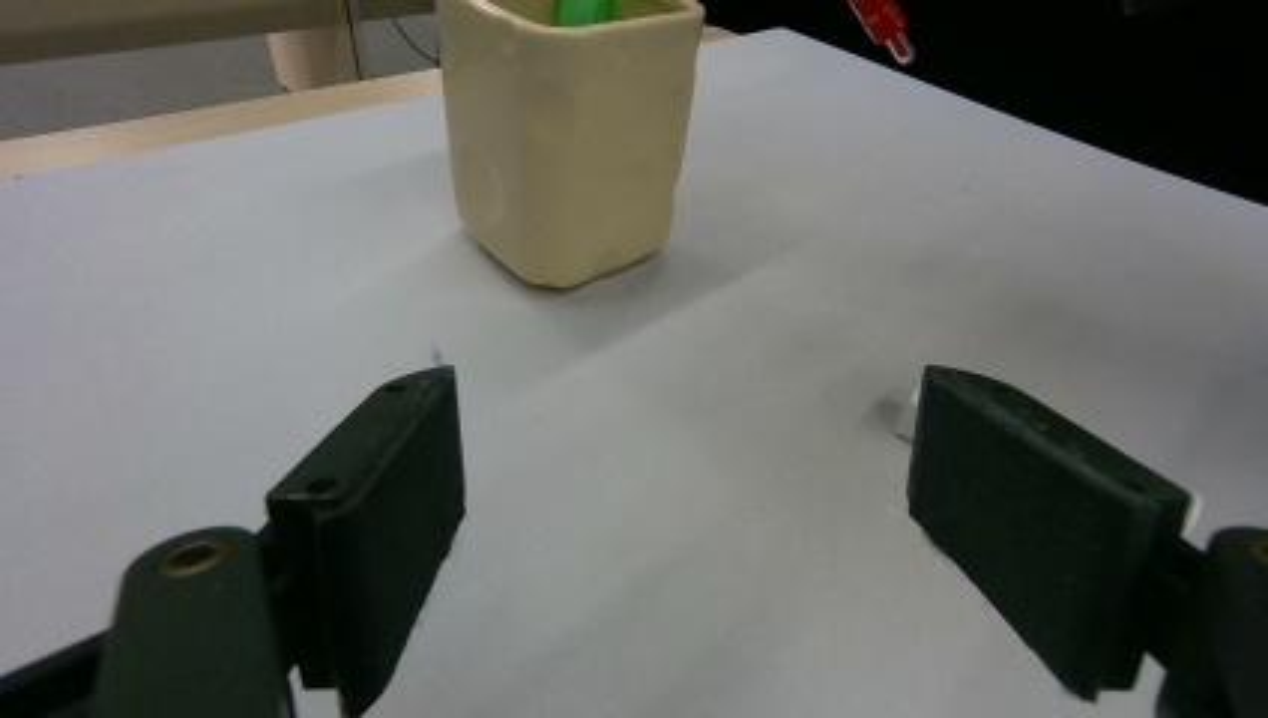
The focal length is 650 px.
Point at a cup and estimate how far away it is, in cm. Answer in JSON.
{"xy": [572, 139], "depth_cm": 23.2}
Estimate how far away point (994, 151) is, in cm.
45.8
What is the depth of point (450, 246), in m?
0.309
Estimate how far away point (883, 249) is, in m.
0.346
